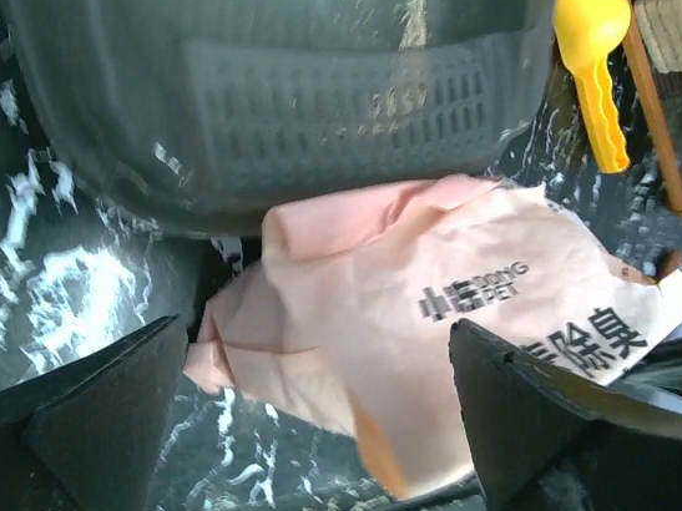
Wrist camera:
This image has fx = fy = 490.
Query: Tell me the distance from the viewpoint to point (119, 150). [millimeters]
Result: 150
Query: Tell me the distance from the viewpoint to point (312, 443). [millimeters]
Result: 348
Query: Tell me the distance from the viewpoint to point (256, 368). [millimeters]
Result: 241
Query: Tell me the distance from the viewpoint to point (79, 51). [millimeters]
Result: 136
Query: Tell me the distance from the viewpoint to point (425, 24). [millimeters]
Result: 311
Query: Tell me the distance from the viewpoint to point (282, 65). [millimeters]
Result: 186
